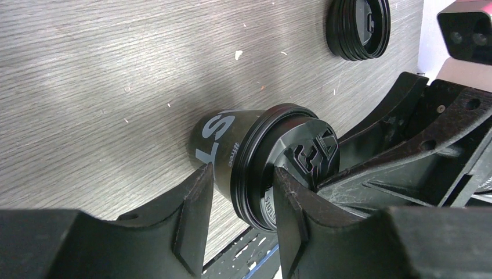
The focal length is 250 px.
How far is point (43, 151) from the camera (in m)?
0.154
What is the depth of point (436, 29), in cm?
54.6
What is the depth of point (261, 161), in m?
0.141
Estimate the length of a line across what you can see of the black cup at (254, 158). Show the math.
True size ≈ 7.9 cm
Opposite edges: (220, 192), (307, 109)
Apparent size = √((307 - 220)² + (192 - 109)²) = 120 px
